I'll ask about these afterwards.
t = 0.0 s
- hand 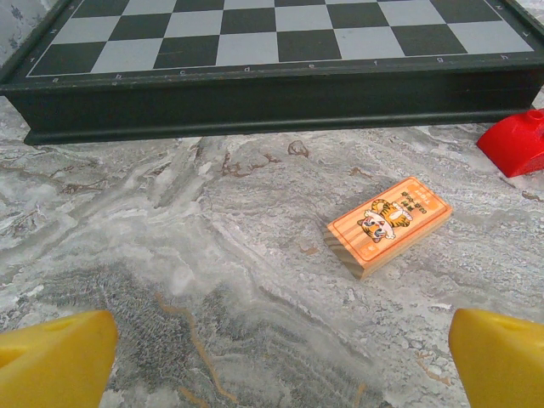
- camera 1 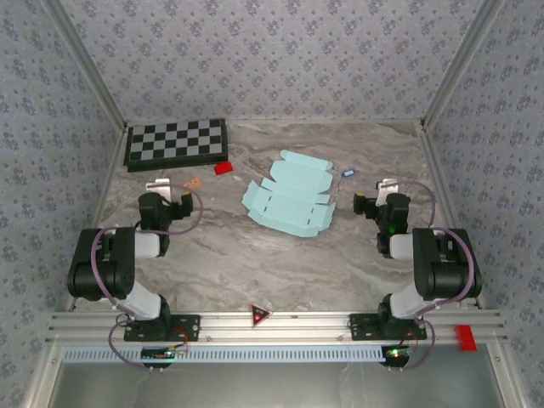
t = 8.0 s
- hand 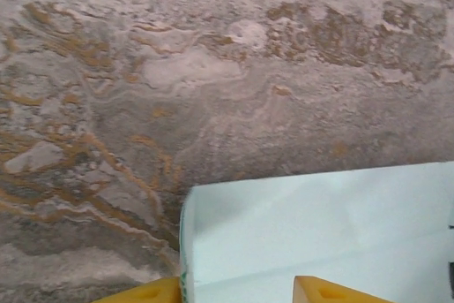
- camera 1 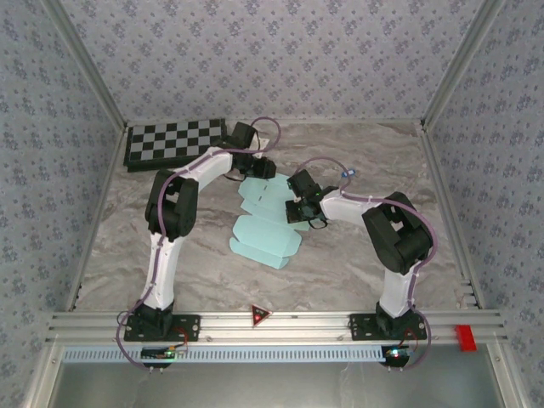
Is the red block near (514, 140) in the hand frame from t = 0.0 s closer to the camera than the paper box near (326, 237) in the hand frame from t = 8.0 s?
Nope
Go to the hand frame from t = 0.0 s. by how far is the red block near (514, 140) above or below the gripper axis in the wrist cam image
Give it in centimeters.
up by 2.1
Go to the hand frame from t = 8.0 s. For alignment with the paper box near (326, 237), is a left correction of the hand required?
Nope
